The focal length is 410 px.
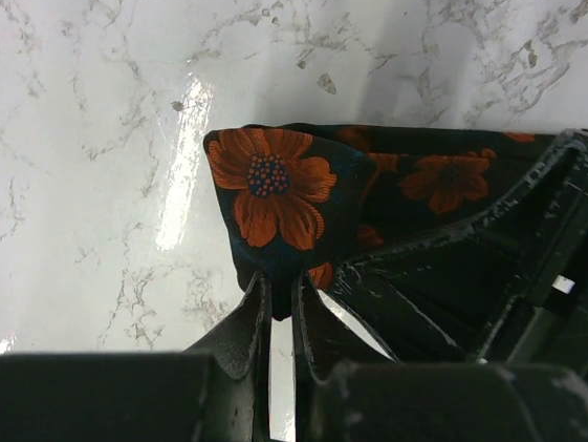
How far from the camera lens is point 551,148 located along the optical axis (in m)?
0.110

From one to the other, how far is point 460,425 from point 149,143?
204mm

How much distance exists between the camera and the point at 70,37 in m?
0.192

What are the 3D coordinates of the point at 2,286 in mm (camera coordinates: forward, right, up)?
(224, -163, -36)

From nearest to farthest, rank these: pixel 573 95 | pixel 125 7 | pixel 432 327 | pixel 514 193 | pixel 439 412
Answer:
pixel 439 412, pixel 514 193, pixel 432 327, pixel 125 7, pixel 573 95

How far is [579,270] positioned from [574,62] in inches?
5.78

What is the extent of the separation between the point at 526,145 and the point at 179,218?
180 mm

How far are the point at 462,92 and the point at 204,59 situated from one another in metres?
0.129

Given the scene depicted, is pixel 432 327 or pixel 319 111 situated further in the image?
pixel 319 111

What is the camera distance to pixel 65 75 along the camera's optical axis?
19.6 centimetres

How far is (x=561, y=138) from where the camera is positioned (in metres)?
0.109

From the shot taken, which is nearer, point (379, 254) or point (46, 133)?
point (379, 254)

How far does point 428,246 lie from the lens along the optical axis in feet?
0.480

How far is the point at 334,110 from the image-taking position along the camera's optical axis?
0.207 m

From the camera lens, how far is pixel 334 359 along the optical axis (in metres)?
0.075

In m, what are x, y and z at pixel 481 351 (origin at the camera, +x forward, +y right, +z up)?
(0.130, 0.060, -0.042)

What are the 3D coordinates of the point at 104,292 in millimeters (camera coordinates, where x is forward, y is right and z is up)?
(228, -107, -40)

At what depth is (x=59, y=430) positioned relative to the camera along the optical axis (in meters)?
0.030

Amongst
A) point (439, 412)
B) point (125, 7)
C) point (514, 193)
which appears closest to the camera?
point (439, 412)

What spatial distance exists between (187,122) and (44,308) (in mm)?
135

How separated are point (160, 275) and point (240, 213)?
0.104 metres

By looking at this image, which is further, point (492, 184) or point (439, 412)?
point (492, 184)

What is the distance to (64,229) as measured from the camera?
0.713 feet
